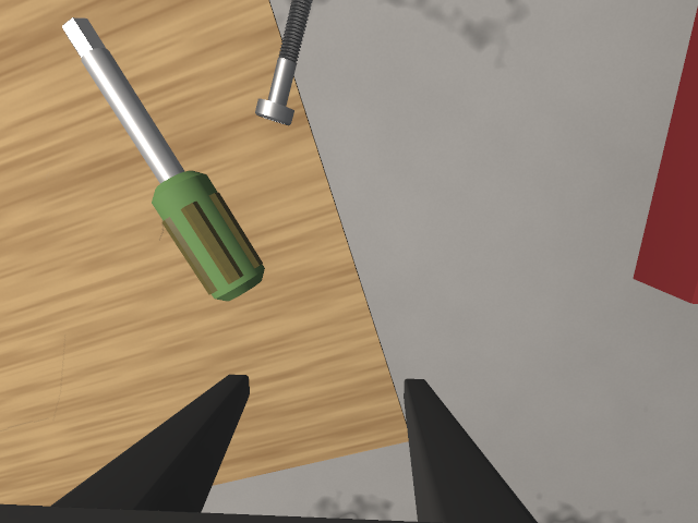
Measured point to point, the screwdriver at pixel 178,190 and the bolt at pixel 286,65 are 4.9 cm apart.
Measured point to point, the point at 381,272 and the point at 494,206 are 4.4 cm apart.
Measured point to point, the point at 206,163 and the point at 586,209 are 12.7 cm apart.
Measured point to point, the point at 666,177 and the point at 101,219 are 18.7 cm apart.
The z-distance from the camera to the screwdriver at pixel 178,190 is 11.7 cm.
